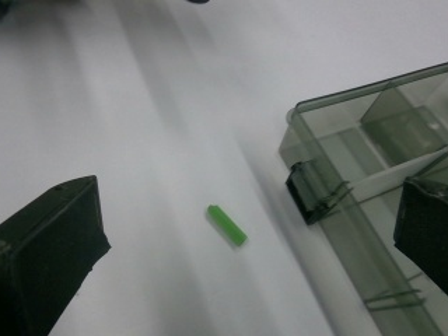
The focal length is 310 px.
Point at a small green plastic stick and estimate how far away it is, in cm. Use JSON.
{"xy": [227, 226], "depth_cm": 15.8}
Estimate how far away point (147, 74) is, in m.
0.211
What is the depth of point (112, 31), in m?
0.230
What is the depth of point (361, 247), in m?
0.133
